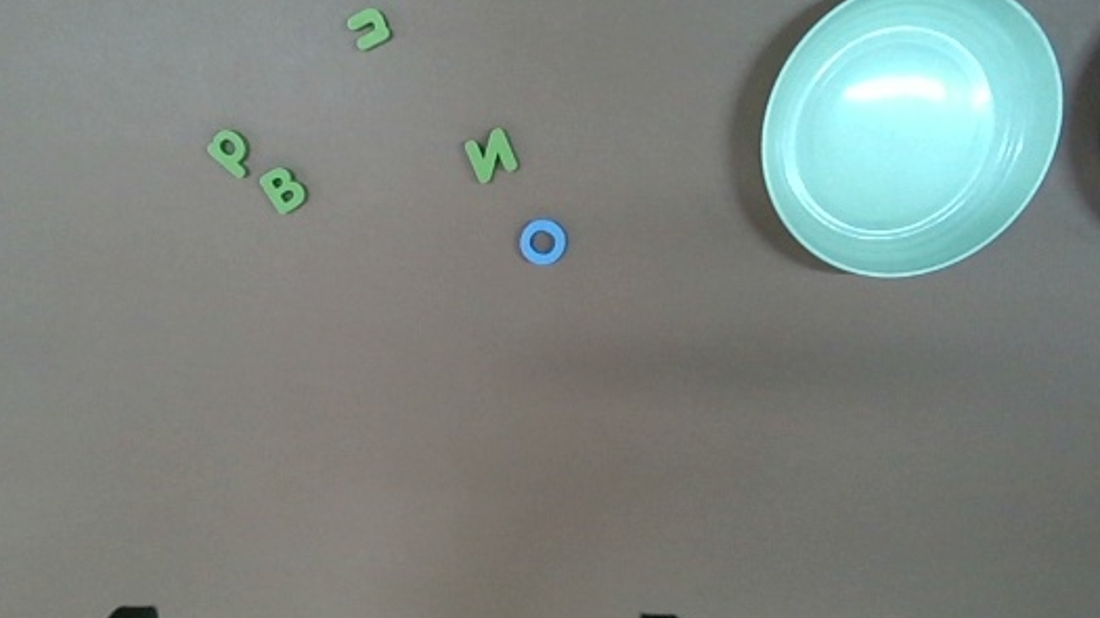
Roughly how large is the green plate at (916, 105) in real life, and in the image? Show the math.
True span ≈ 19.4 cm
Opposite edges: (814, 27), (1008, 221)
Apparent span = √((1008 - 814)² + (221 - 27)²) = 274 px
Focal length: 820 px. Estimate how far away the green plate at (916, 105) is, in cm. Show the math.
Depth = focal length · true span / apparent span = 820 · 19.4 / 274 = 58.1 cm
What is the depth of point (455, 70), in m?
0.570
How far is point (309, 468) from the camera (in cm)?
65.5
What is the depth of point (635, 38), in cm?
56.0
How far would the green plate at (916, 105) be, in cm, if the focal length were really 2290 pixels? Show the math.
Depth = focal length · true span / apparent span = 2290 · 19.4 / 274 = 162.1 cm
